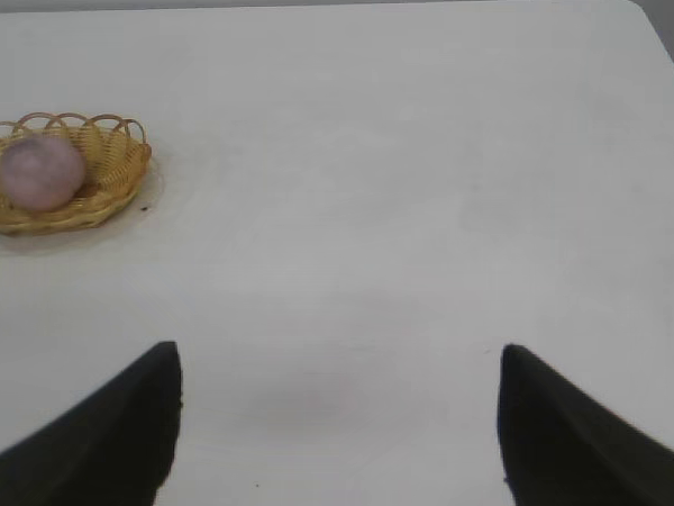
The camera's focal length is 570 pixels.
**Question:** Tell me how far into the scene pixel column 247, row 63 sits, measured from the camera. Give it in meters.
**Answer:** Roughly 0.585 m.

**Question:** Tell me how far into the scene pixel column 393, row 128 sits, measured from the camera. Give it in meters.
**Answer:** Roughly 0.507 m.

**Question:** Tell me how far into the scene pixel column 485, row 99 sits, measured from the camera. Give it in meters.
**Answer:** Roughly 0.526 m.

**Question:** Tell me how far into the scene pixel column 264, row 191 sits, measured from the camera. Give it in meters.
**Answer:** Roughly 0.464 m.

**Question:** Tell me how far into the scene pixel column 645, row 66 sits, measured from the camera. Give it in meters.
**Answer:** Roughly 0.545 m.

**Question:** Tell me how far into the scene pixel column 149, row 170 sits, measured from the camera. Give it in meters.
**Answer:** Roughly 0.487 m.

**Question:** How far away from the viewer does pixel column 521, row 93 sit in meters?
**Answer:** Roughly 0.528 m.

